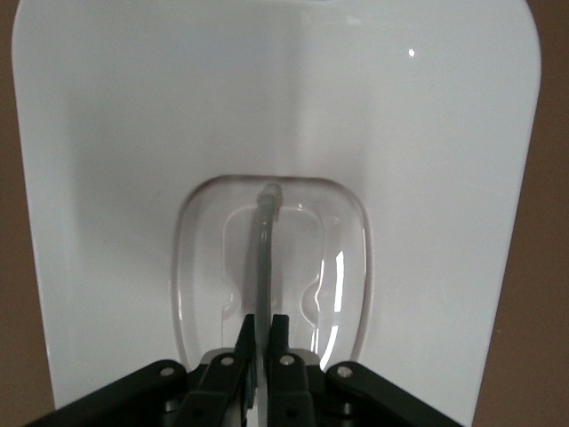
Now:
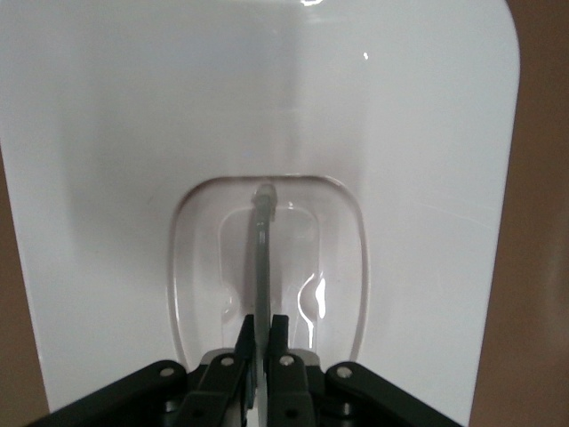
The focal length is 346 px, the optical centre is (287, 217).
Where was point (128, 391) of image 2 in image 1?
on the gripper
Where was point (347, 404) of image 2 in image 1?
on the gripper
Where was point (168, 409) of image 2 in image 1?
on the gripper
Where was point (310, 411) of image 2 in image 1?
on the gripper
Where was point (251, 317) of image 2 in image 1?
on the gripper
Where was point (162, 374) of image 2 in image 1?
on the gripper
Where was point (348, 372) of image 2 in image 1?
on the gripper
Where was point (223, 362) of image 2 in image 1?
on the gripper
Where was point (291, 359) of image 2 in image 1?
on the gripper
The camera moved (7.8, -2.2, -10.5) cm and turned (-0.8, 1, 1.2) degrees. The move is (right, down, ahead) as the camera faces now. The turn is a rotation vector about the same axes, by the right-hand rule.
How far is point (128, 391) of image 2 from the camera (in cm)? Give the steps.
Same point in image 1: it moves with the camera, so can't triangulate
Depth by eye: about 10.0 cm
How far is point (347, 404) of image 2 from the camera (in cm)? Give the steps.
Same point in image 1: it moves with the camera, so can't triangulate
Depth by eye: about 10.4 cm
